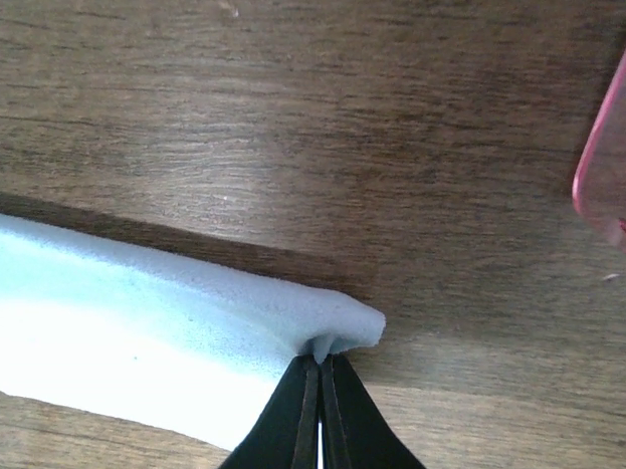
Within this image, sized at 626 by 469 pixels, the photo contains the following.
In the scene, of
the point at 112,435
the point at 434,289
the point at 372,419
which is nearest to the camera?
the point at 372,419

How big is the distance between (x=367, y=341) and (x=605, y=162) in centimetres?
5.8

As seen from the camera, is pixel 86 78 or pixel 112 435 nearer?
pixel 86 78

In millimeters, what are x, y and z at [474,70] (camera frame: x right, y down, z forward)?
(26, -27, 64)

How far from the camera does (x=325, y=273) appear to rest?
3.38 inches

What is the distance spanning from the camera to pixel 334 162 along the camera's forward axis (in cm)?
7.4

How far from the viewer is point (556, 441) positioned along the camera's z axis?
9.9cm

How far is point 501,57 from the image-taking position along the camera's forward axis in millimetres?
62

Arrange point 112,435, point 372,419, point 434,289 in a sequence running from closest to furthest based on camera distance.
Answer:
point 372,419
point 434,289
point 112,435

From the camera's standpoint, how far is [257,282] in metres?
0.087

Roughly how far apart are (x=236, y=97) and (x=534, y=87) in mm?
51

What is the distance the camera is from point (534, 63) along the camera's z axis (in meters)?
0.062

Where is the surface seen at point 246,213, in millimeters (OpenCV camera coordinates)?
(-14, -4, 82)

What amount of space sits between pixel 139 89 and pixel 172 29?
13mm

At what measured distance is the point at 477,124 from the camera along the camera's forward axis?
67mm

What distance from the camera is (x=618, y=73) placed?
6.1cm

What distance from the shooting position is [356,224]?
0.079m

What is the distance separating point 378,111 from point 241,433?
0.316 feet

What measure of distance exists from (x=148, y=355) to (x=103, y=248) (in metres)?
0.032

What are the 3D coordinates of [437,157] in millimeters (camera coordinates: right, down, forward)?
(23, -14, 71)

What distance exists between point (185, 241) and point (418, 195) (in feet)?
0.167

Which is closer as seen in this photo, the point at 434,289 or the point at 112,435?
the point at 434,289
